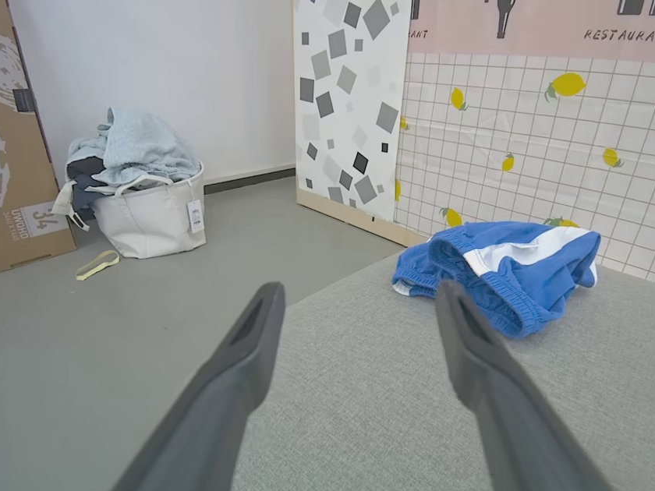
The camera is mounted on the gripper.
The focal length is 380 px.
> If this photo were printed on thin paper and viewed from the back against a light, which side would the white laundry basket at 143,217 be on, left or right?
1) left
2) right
2)
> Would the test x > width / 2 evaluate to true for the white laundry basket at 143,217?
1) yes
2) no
2)
